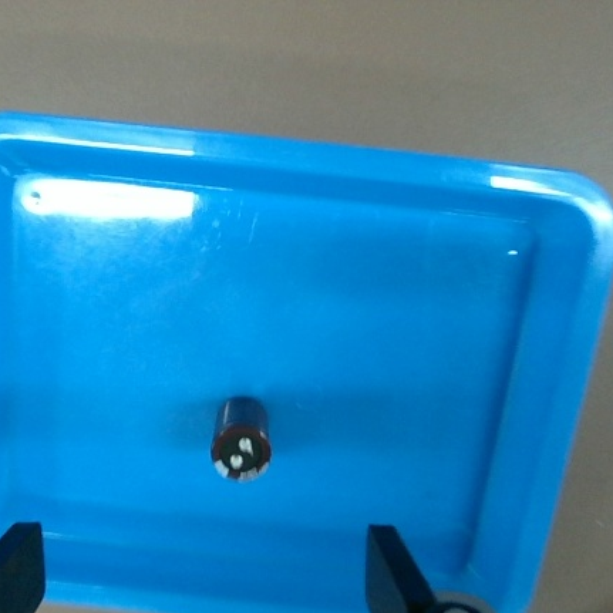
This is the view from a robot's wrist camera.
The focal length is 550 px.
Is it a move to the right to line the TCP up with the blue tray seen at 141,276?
No
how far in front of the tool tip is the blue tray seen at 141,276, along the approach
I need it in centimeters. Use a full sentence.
For the fingertips to be even with the blue tray seen at 141,276, the arm must advance 14.4 cm.
